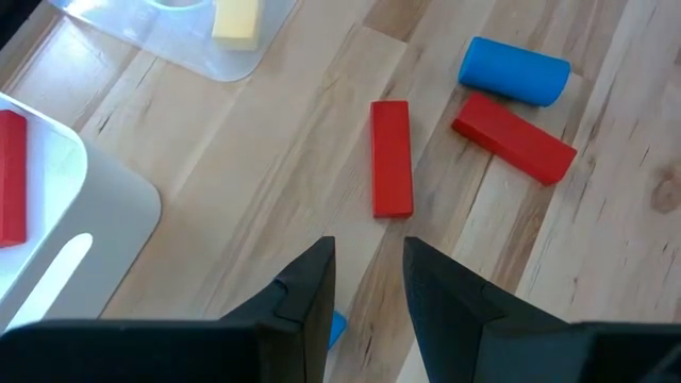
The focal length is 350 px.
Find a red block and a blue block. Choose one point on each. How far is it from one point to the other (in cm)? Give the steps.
Red block: pixel (530, 149), depth ≈ 22.0 cm
Blue block: pixel (504, 69), depth ≈ 22.2 cm
Difference across the image ≈ 5.4 cm
Depth difference = 22.2 - 22.0 = 0.2 cm
Total distance = √(difference across the image² + depth difference²) = √(5.4² + 0.2²) = 5.4 cm
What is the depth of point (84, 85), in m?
0.253
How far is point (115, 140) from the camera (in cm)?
24.2
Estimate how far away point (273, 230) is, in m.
0.225
